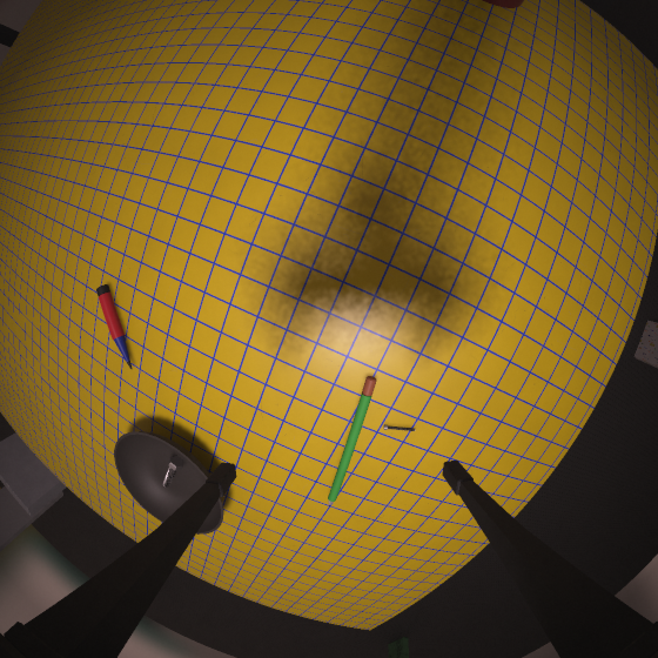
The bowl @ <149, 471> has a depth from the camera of 28.6 centimeters.
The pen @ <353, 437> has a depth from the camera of 24.0 centimeters.
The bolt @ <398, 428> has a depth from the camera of 24.0 centimeters.
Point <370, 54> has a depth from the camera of 17.7 centimeters.
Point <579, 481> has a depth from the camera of 93.8 centimeters.
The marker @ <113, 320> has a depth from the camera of 24.1 centimeters.
